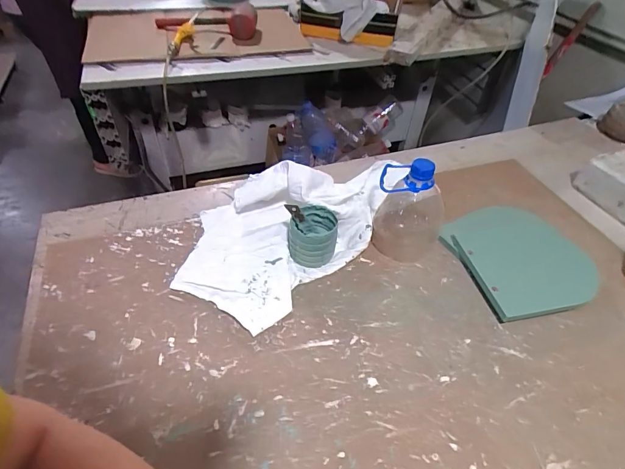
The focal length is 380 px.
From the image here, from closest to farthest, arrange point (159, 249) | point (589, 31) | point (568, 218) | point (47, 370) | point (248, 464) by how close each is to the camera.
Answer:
point (248, 464)
point (47, 370)
point (159, 249)
point (568, 218)
point (589, 31)

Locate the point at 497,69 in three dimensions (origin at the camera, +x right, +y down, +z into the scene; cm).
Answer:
(62.5, -55.7, 127.9)

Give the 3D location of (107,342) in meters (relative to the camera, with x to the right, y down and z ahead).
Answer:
(-0.243, 0.128, 0.447)

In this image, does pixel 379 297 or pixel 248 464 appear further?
pixel 379 297

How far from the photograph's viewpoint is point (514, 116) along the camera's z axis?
1.30 m

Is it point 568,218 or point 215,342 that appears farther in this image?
point 568,218

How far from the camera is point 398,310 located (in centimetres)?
49.7

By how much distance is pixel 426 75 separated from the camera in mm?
1501

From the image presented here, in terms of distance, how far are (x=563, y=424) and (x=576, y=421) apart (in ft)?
0.06

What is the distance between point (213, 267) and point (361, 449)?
28.7cm

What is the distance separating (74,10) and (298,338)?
1.68 metres

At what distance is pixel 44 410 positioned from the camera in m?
0.29

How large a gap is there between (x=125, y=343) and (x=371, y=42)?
1.19 m

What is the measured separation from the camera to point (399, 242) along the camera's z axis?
0.57m

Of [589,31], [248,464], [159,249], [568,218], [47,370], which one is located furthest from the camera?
[589,31]

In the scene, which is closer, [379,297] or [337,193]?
[379,297]

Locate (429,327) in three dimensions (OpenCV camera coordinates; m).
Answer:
(0.149, 0.119, 0.481)

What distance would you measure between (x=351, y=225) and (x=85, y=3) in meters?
1.51

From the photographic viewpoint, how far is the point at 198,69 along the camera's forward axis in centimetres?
114.3

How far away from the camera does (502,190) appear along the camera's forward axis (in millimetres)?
653

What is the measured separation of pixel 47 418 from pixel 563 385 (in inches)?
20.24

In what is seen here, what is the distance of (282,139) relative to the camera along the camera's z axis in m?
1.66

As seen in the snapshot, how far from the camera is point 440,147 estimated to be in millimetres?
785
